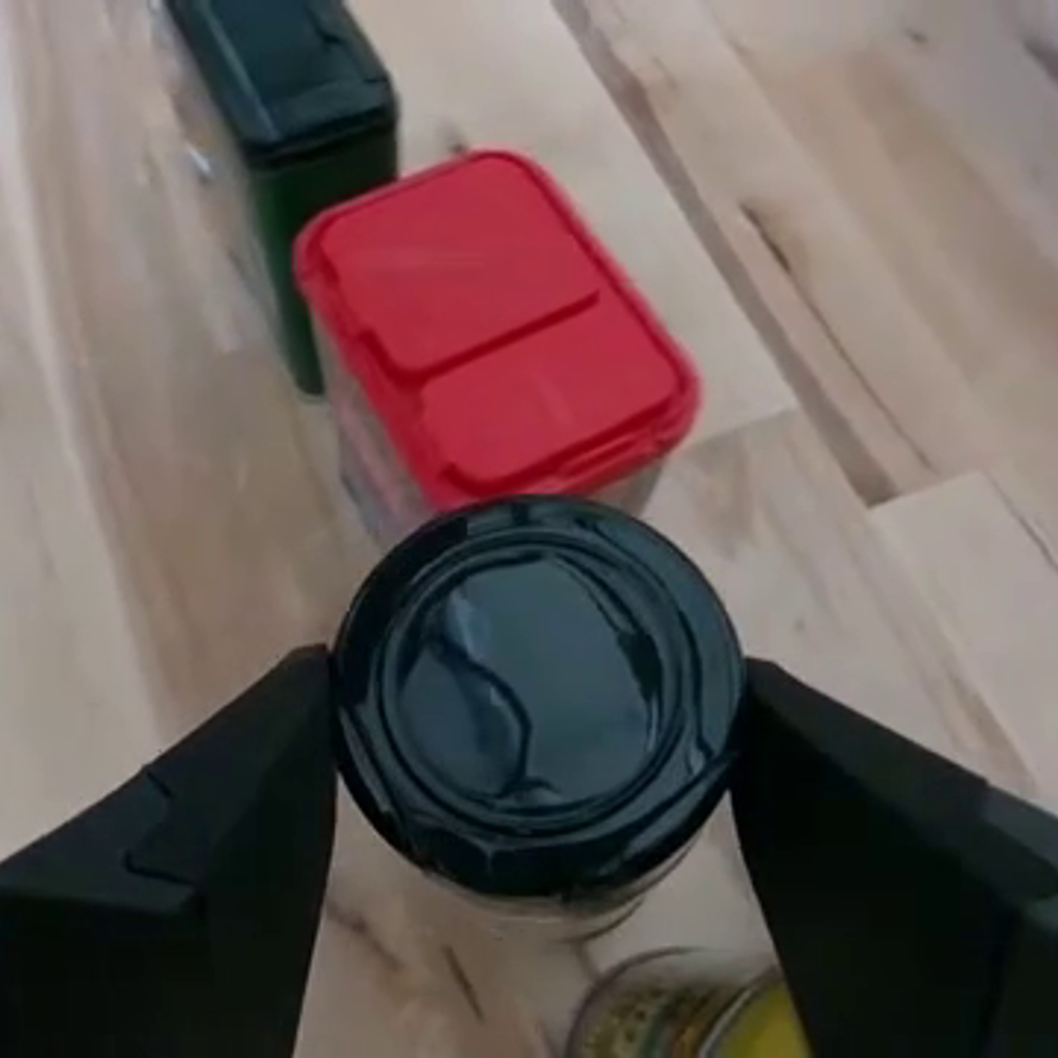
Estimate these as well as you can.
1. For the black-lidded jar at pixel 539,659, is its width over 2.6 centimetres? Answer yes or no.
Yes.
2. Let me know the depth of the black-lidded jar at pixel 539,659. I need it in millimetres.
98 millimetres.
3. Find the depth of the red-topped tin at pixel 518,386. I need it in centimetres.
14.6 centimetres.
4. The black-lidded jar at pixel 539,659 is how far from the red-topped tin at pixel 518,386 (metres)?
0.060 metres.
